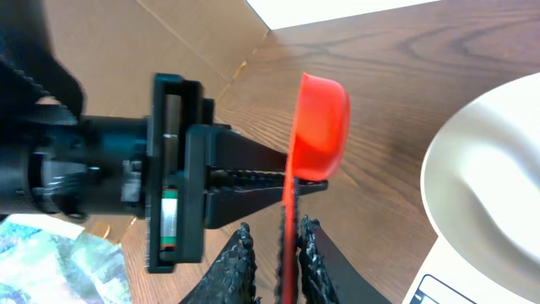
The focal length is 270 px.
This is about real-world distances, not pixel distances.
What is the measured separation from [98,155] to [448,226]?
0.780ft

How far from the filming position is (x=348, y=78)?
50.4cm

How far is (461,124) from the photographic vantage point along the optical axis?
230mm

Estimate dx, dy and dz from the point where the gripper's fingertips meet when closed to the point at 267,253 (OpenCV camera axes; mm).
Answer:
(0, 123, 323)

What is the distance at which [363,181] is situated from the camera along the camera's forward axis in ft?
1.224

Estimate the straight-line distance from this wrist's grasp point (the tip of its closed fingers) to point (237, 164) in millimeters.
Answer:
56

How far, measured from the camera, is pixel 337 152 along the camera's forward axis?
0.153 meters

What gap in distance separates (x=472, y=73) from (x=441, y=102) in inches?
1.99

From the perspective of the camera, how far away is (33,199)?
133mm

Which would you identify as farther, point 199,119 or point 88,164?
point 199,119

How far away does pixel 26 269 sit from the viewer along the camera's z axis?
713 millimetres

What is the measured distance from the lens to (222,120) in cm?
76.5

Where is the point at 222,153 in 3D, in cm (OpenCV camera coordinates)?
(-2.2, 0.1, 13.7)

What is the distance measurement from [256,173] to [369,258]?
22.6 cm

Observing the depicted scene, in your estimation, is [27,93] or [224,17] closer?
[27,93]

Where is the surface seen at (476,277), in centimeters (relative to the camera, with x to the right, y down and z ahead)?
(17.7, 10.7, 22.9)

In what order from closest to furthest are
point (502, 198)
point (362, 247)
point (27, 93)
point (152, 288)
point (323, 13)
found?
point (27, 93)
point (502, 198)
point (362, 247)
point (152, 288)
point (323, 13)

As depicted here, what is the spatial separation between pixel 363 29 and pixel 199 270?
566 mm

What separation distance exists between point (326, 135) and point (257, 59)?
72.9 centimetres

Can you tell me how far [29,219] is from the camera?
69.3 centimetres

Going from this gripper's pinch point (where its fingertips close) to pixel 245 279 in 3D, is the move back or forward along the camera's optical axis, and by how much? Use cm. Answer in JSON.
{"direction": "back", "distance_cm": 2.1}

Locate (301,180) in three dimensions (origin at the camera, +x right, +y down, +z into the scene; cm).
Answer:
(2.0, 1.7, 16.1)

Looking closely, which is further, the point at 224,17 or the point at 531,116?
the point at 224,17

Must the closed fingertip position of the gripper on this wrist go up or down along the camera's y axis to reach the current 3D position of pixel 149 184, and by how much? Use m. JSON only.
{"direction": "up", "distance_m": 0.018}

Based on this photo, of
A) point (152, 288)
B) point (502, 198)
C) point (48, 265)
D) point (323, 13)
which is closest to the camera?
point (502, 198)

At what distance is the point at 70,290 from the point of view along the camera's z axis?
77.8cm

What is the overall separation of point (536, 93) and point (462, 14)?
270 millimetres
